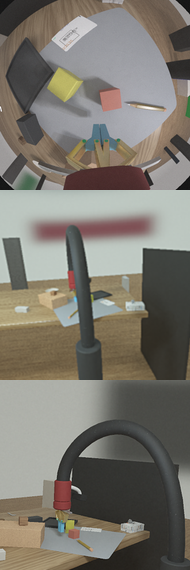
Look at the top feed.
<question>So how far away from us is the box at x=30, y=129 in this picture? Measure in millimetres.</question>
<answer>It's roughly 116 mm from the lens.</answer>
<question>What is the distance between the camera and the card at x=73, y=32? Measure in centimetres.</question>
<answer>Looks like 11 cm.</answer>
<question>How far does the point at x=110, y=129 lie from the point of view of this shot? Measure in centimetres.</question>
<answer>Roughly 15 cm from the viewpoint.</answer>
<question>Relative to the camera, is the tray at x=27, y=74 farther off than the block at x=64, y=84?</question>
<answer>Yes.</answer>
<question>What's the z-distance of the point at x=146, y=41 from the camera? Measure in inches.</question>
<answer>Maybe 5 in.</answer>
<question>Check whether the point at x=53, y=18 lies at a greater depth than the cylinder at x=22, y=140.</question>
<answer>No.</answer>
